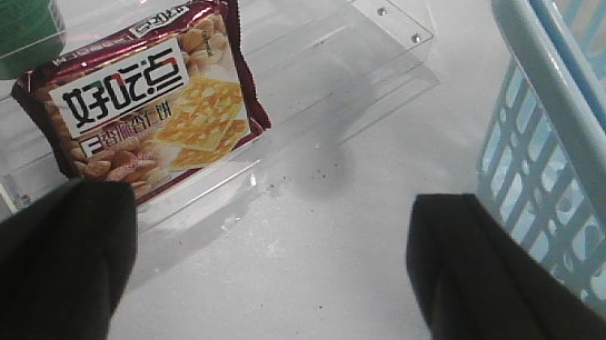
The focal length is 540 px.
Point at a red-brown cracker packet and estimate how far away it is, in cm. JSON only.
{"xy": [145, 106], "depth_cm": 34.2}
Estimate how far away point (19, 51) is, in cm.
32.3
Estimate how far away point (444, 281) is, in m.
0.089
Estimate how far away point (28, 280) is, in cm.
8.1
